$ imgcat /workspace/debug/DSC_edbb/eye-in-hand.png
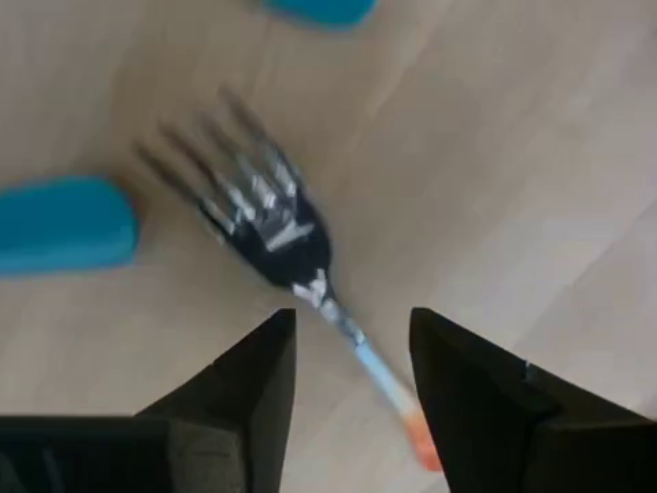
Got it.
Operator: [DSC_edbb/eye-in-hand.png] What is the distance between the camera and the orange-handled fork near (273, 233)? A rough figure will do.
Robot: 0.10 m
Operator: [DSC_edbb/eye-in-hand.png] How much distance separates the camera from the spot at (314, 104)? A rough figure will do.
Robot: 0.09 m
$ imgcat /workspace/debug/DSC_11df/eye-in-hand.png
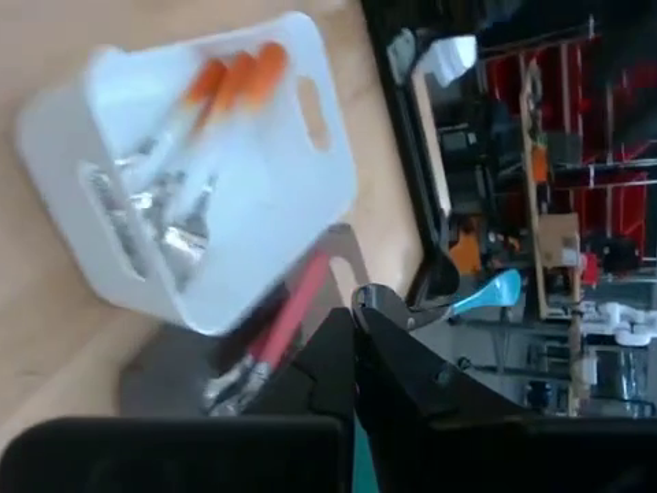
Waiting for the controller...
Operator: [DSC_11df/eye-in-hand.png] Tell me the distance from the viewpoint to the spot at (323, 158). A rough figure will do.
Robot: 0.35 m
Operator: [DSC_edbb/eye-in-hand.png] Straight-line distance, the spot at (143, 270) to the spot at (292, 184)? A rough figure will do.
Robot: 0.04 m
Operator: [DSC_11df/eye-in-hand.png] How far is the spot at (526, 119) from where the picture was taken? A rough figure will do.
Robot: 2.84 m
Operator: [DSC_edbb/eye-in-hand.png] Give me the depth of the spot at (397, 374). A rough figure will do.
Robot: 0.14 m
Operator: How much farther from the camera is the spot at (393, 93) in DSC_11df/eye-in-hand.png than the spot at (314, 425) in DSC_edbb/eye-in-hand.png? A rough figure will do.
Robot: 0.46 m
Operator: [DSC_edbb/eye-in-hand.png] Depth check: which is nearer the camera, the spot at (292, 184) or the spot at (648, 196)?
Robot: the spot at (292, 184)
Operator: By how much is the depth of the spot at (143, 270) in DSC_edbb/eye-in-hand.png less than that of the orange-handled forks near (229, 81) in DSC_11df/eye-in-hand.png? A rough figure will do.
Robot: 0.22 m
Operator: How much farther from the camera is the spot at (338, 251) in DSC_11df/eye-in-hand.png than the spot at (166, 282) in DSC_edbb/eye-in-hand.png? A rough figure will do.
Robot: 0.25 m
